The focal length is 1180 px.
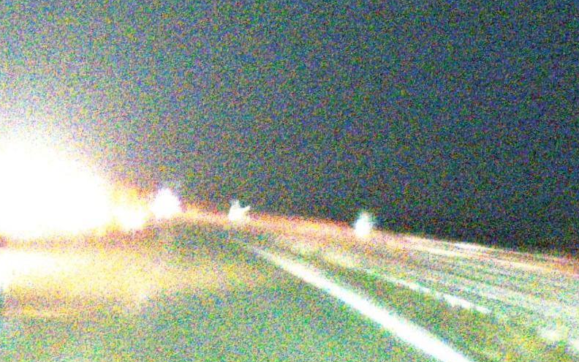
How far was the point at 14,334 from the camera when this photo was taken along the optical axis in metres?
13.8

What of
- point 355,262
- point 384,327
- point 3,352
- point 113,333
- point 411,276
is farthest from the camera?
point 355,262

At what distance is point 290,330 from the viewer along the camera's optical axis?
1522cm

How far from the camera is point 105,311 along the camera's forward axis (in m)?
17.0

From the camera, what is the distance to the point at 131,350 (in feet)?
40.6

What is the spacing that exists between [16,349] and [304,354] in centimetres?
309

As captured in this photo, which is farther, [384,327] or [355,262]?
[355,262]

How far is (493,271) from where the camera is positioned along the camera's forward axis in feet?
48.7

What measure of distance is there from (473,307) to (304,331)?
313cm

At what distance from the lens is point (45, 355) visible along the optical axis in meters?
12.2

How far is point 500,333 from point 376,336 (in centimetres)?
149

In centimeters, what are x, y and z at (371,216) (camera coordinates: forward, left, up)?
(2623, -180, -74)

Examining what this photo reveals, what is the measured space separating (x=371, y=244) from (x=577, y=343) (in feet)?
45.8

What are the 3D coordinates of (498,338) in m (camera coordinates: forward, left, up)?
(13.29, -2.33, -1.68)

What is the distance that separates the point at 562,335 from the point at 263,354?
318cm

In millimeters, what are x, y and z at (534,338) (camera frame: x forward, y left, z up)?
(12049, -2478, -1516)

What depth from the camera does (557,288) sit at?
41.0 feet

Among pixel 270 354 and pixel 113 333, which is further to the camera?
pixel 113 333

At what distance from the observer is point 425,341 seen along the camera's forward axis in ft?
46.5

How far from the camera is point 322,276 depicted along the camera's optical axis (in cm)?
2600

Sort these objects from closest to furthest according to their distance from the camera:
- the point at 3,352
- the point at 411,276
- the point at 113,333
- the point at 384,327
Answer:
the point at 3,352 < the point at 113,333 < the point at 384,327 < the point at 411,276

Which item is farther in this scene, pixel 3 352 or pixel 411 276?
pixel 411 276

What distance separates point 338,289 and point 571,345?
11.2 meters
